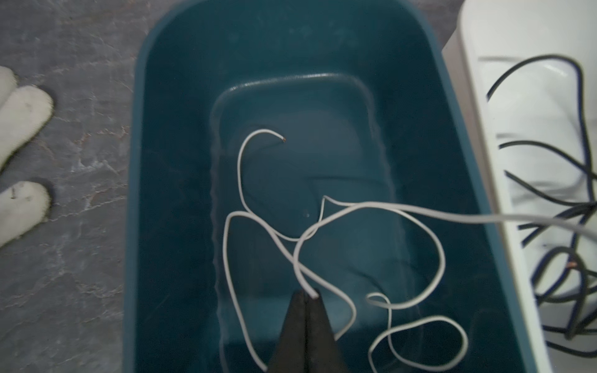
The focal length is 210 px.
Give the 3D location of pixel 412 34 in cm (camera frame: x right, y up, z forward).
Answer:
(6.5, 8.3, 12.4)

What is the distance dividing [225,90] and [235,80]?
0.038 ft

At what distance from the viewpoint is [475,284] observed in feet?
0.339

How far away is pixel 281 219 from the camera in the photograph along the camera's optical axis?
0.156 m

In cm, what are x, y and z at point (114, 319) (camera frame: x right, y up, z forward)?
(-13.0, -8.8, 14.4)

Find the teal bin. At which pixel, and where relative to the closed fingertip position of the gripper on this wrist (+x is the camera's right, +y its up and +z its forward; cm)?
(174,161), offset (-7.4, 6.3, 2.9)

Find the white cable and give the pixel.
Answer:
[238,171]

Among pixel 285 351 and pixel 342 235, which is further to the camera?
pixel 342 235

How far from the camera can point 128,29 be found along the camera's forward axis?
19.3cm

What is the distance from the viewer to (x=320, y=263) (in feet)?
0.492

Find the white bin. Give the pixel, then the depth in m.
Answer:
[478, 97], 0.110 m

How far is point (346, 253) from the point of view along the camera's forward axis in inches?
5.97

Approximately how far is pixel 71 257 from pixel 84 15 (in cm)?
20.5

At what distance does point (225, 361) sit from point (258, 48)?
199 mm

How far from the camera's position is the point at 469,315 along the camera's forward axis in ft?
0.355

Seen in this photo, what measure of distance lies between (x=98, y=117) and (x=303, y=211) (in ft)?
0.609

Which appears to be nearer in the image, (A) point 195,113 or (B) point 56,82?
(A) point 195,113

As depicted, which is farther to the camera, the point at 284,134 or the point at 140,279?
the point at 284,134

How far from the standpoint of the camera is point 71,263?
151 millimetres

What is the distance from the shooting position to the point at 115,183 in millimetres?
164
